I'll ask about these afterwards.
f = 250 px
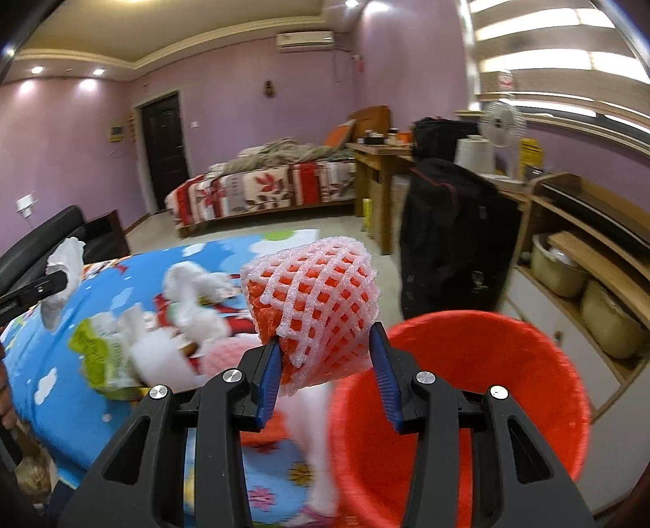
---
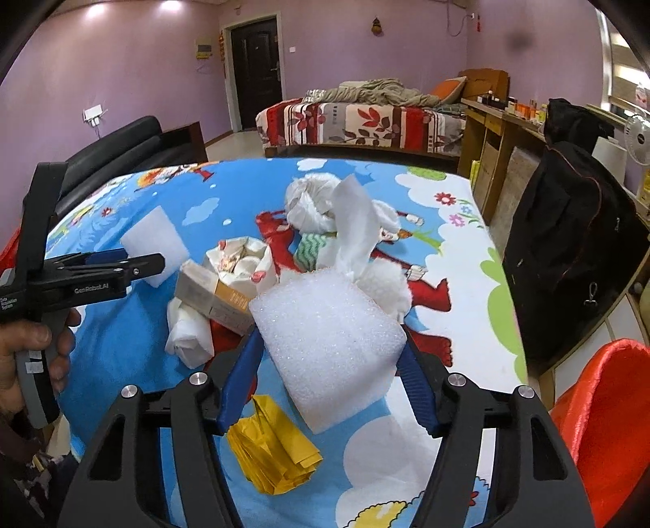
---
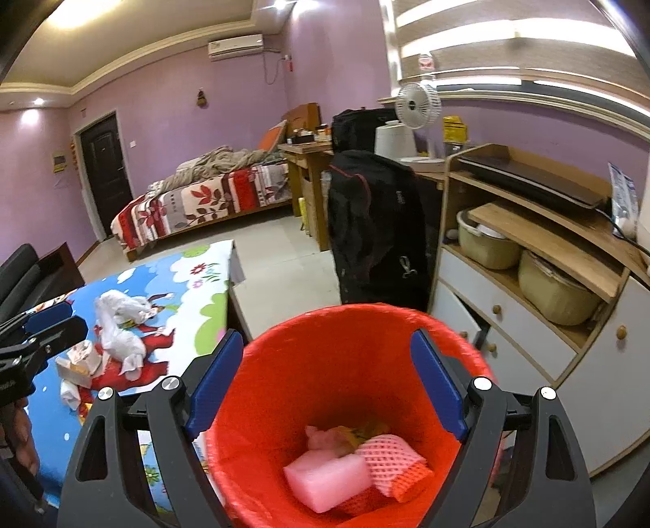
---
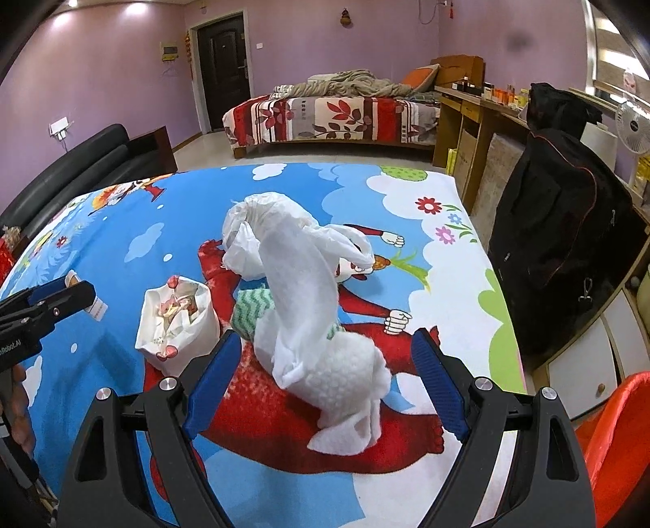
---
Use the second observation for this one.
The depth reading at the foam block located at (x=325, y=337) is 0.099 m.
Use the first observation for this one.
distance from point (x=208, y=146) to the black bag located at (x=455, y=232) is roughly 3.761 m
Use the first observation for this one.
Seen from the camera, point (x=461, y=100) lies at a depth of 0.990 m.
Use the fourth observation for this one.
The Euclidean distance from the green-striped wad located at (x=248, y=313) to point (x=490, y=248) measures 0.992 m.
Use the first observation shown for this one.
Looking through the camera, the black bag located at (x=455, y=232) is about 0.638 m away.
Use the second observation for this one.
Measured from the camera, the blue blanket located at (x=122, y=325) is 0.193 m away.
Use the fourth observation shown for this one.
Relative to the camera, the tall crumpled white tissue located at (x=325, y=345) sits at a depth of 0.111 m.
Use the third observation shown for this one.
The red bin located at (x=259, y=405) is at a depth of 0.244 m.
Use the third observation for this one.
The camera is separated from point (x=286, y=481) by 0.231 m.
